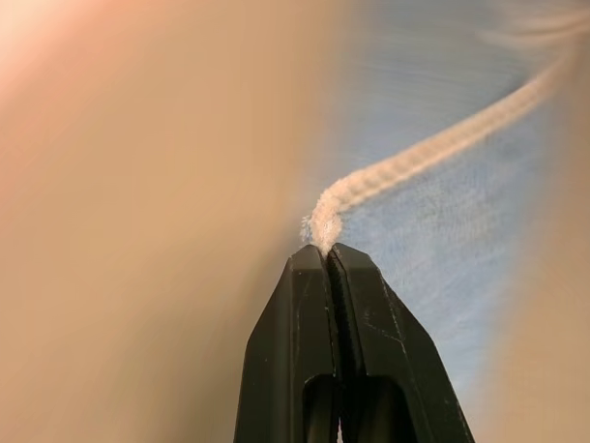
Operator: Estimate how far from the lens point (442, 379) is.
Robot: 5.8cm
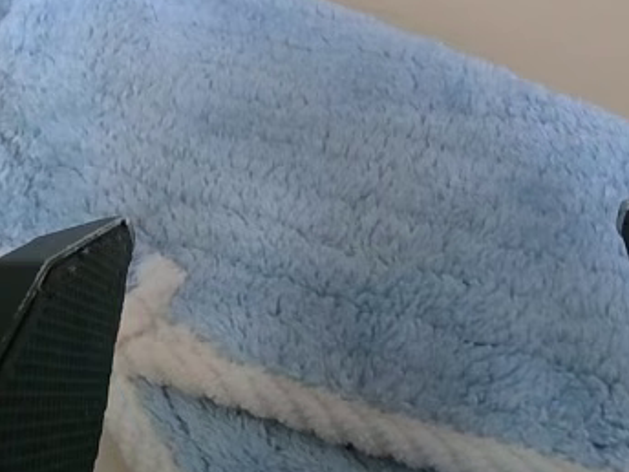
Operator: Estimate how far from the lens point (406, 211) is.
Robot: 15.0cm
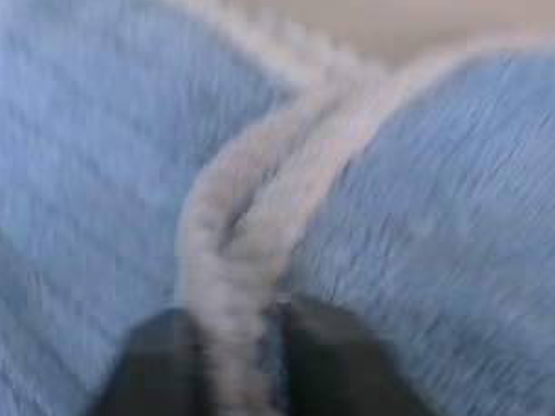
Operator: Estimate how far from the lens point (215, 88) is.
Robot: 13.4cm
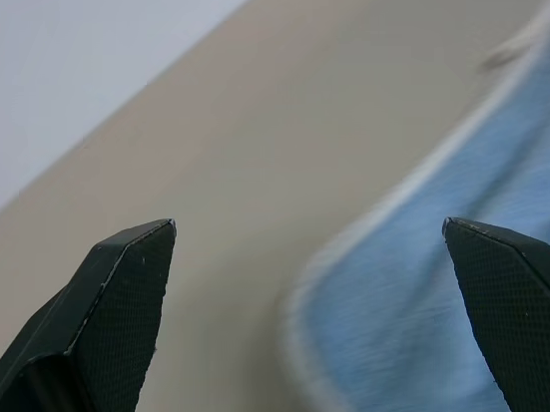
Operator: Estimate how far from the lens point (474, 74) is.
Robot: 21.4cm
